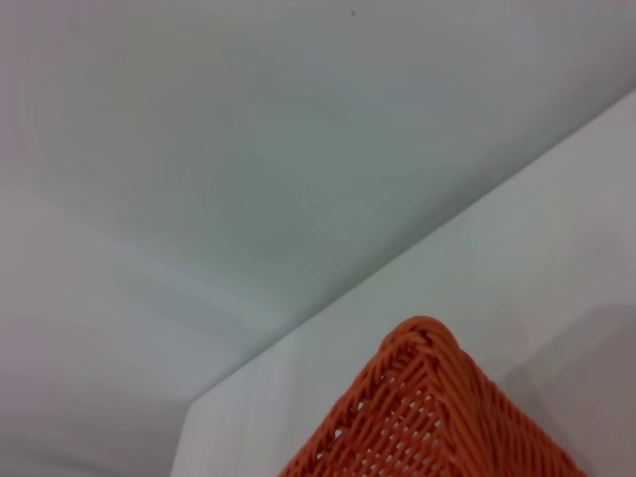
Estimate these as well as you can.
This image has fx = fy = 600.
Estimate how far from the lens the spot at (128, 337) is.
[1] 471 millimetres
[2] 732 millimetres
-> 2
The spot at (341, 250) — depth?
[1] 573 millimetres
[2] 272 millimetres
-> 1
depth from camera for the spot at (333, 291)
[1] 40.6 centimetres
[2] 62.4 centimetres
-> 2
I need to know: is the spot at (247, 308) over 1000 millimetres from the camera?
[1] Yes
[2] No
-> 2
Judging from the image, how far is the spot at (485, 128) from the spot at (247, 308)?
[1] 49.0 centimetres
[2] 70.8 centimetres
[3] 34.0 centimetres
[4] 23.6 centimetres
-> 3
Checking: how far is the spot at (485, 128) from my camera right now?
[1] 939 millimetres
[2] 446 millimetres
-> 2
